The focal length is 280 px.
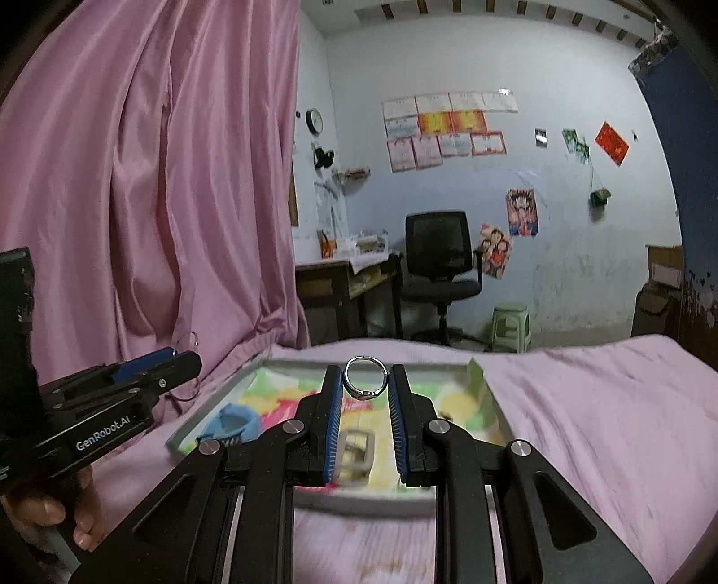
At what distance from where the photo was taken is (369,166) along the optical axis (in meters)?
2.07

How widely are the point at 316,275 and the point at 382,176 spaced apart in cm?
138.0

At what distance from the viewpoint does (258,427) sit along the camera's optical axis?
268mm

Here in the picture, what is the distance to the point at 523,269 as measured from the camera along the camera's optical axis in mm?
1853

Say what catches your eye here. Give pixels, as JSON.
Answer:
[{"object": "silver ring", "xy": [365, 378]}]

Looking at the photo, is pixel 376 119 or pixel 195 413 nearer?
pixel 195 413

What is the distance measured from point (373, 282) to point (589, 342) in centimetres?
193.5

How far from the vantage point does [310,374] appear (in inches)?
16.94

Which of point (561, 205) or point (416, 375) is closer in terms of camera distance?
point (416, 375)

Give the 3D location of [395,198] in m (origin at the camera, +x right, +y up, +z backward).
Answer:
(0.270, 0.820, -2.062)

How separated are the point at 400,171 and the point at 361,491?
2.19m

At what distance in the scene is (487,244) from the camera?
1911 mm

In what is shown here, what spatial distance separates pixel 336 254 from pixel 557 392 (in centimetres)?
151.6

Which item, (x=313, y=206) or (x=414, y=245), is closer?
(x=313, y=206)

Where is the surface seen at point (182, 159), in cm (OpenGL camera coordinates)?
(-55.5, 44.5, -63.9)

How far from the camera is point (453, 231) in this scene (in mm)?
1799

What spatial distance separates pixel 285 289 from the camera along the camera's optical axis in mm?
1035

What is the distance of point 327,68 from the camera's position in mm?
1946
